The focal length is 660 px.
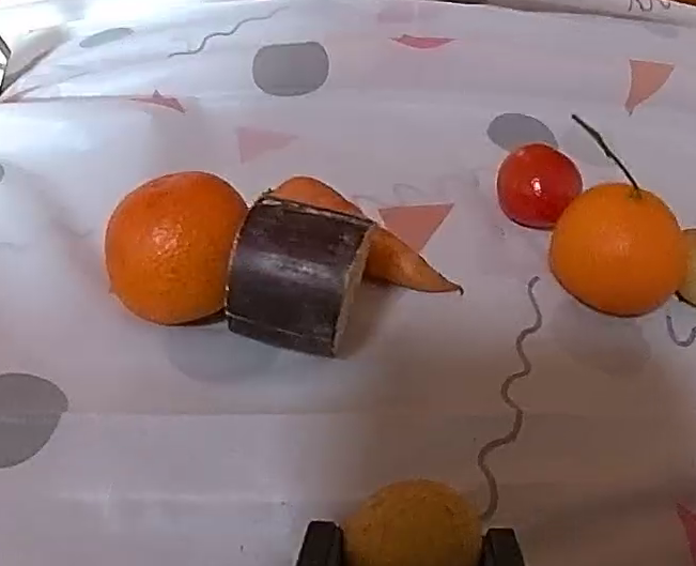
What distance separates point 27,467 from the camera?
126mm

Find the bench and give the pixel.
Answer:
(623, 76)

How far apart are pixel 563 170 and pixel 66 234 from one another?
6.23 inches

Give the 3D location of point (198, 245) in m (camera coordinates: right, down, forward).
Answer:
(-0.034, -0.009, 0.147)

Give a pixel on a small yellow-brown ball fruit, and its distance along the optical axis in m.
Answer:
(410, 563), 0.101 m

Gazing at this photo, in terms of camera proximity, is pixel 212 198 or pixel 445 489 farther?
pixel 212 198

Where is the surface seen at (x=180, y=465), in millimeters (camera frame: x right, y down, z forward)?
(-36, 37, 131)

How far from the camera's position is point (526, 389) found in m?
0.156

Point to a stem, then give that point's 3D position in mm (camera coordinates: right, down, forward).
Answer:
(607, 151), at (108, -58, 260)

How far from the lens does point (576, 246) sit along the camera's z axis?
0.174 meters

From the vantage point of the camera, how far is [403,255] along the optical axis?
0.596ft

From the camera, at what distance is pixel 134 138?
22.7 cm

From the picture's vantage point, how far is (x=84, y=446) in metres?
0.132

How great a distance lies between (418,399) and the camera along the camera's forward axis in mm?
151

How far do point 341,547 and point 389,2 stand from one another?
1.043 ft

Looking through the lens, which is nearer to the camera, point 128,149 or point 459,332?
point 459,332

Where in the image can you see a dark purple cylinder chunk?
[297,290]

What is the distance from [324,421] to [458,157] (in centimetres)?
13.3

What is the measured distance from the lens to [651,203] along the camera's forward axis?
17.1cm

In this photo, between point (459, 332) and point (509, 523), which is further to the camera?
point (459, 332)

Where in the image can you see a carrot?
[383,247]

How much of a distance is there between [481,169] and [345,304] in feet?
0.380
